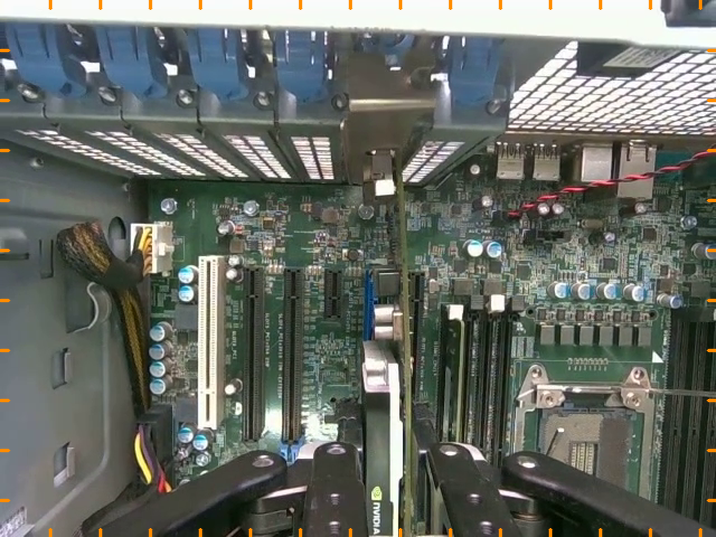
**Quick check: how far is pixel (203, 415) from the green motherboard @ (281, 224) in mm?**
103 mm

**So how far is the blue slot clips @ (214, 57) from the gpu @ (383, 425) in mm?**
110 mm

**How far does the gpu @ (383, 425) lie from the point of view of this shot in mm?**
135 mm

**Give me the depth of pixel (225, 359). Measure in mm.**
227 mm

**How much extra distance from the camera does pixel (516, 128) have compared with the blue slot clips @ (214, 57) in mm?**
88 mm

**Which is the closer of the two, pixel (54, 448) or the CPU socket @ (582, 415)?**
pixel (54, 448)

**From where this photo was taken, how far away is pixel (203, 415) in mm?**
216 mm

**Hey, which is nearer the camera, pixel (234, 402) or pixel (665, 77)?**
pixel (665, 77)

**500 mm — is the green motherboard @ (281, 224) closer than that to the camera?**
yes

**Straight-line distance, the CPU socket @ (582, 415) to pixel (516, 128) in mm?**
154 mm

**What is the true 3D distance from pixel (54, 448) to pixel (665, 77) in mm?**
245 mm

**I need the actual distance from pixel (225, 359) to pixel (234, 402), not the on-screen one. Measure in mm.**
23 mm

